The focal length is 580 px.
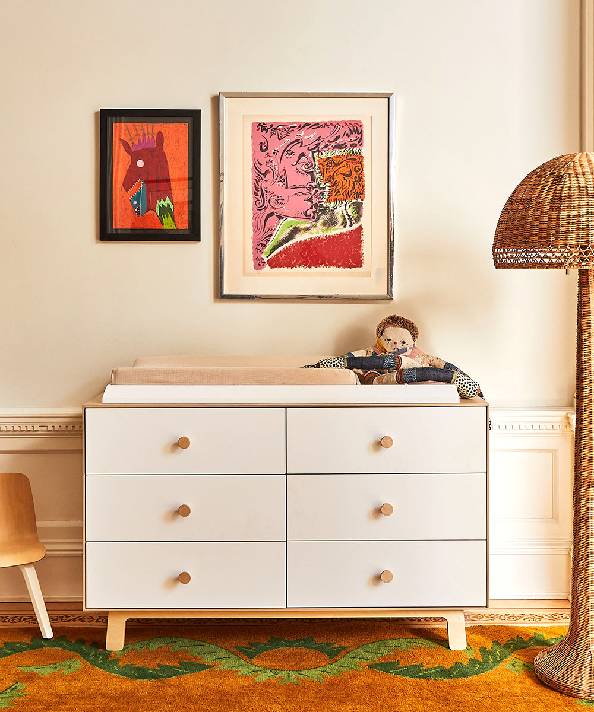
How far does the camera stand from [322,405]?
5.85 feet

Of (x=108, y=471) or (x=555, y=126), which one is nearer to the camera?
(x=108, y=471)

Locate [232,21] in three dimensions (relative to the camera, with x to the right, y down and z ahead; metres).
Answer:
(-0.24, -1.26, 2.18)

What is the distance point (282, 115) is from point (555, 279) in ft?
4.07

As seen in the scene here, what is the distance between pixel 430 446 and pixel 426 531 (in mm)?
268

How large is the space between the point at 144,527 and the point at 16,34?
6.14 ft

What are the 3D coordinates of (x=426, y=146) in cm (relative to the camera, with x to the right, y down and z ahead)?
(50, -81, 223)

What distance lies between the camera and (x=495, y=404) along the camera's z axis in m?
2.29

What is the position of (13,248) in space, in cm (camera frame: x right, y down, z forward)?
(-109, -41, 222)

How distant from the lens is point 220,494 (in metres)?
1.80

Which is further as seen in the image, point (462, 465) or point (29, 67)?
point (29, 67)

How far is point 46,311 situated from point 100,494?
83 cm

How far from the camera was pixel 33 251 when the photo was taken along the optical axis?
2.22 metres

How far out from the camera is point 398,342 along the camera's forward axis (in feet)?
6.76

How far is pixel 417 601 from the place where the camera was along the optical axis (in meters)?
1.81

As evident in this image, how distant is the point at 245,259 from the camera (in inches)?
87.7

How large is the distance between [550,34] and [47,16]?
6.26 ft

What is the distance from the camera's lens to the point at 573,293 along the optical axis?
2.29 m

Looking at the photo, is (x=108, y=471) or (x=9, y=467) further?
(x=9, y=467)

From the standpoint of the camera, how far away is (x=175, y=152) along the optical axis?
2203 mm

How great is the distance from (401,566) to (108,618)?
0.94 m
